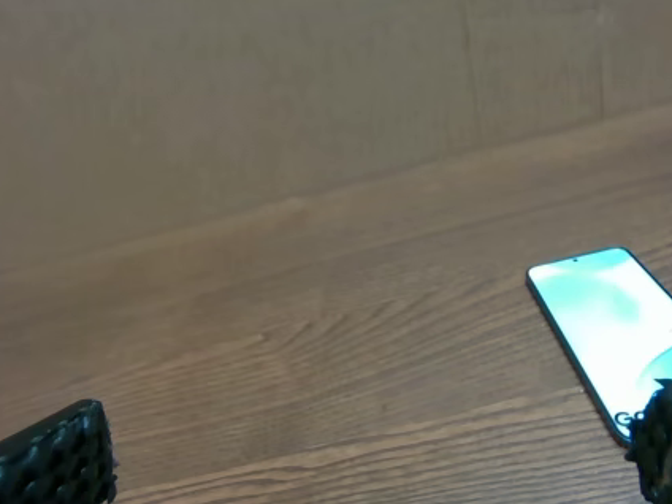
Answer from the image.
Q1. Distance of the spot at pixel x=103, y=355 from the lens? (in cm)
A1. 44.8 cm.

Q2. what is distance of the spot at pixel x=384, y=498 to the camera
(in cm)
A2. 26.5 cm.

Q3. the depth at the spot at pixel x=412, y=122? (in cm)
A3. 57.4 cm.

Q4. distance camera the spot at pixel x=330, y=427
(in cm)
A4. 31.4 cm.

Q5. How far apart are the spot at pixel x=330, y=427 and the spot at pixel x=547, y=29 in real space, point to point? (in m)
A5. 0.464 m.

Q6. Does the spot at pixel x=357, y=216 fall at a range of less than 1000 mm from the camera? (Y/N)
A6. Y.

